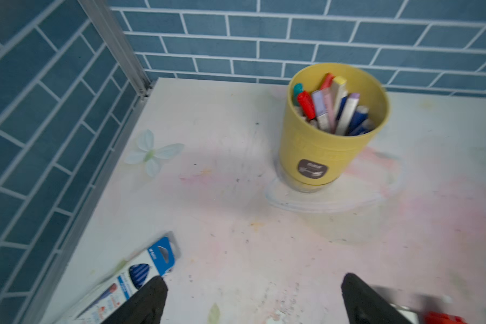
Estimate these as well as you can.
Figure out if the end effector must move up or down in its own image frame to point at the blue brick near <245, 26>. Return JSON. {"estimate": "up"}
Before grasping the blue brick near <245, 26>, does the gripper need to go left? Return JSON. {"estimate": true}
